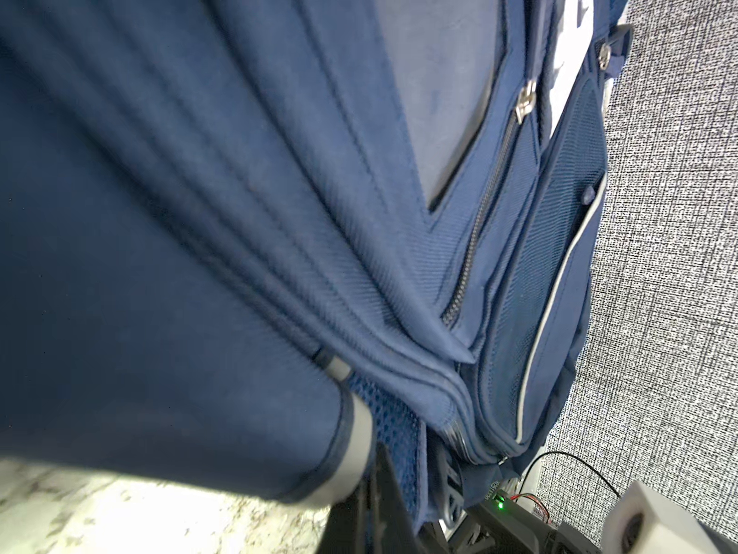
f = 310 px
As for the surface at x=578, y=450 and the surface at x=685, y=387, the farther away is the surface at x=578, y=450.
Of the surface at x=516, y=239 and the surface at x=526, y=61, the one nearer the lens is the surface at x=526, y=61.
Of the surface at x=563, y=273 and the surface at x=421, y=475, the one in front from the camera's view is the surface at x=421, y=475.
